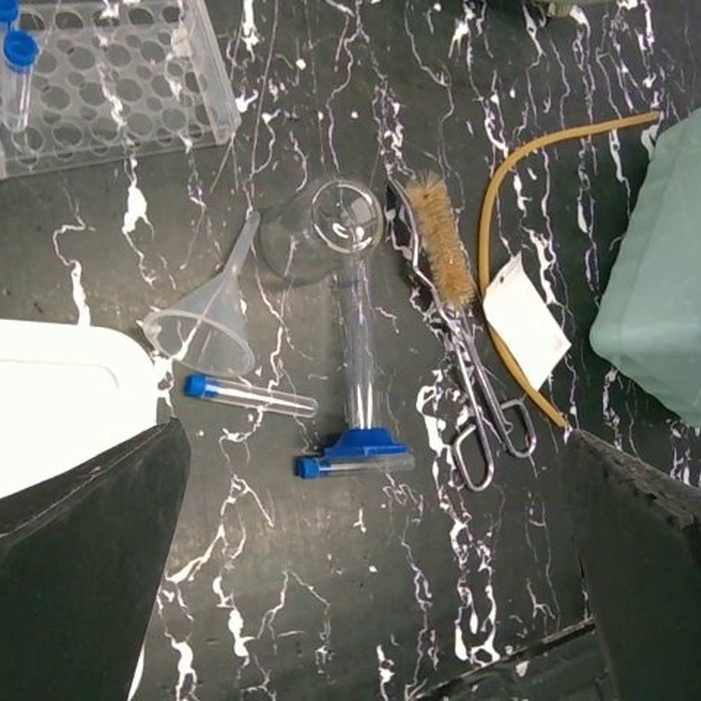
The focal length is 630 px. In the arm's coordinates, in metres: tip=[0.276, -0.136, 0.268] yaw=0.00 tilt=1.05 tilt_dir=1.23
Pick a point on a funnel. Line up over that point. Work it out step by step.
Funnel: at (194, 332)
Where the gripper would land: (154, 417)
Offset right in the picture ≈ 0.021 m
Offset up in the picture ≈ 0.050 m
Picture right, in the arm's axes = (cos(yaw), sin(yaw)) = (cos(0.00), sin(0.00)) = (1.000, 0.000)
Picture up, in the arm's axes = (-sin(yaw), cos(yaw)) = (0.000, 1.000)
Move = offset right × picture right + offset up × picture up = 0.021 × (1.000, 0.000) + 0.050 × (0.000, 1.000) = (0.021, 0.050) m
New position = tip + move = (0.276, -0.136) + (0.021, 0.050) = (0.297, -0.086) m
Distance to move = √(0.021² + 0.050²) = 0.054 m
Lined up before moving (within 0.02 m)? 0.054 ≥ 0.02, so no
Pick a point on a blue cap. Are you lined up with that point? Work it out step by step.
Blue cap: at (18, 43)
Where the gripper would land: (154, 417)
Offset right in the picture ≈ -0.078 m
Offset up in the picture ≈ 0.162 m
Picture right, in the arm's axes = (cos(yaw), sin(yaw)) = (cos(0.00), sin(0.00)) = (1.000, 0.000)
Picture up, in the arm's axes = (-sin(yaw), cos(yaw)) = (0.000, 1.000)
Move = offset right × picture right + offset up × picture up = -0.078 × (1.000, 0.000) + 0.162 × (0.000, 1.000) = (-0.078, 0.162) m
New position = tip + move = (0.276, -0.136) + (-0.078, 0.162) = (0.198, 0.026) m
Distance to move = √((-0.078)² + 0.162²) = 0.180 m
Lined up (within 0.02 m)? 0.180 ≥ 0.02, so no
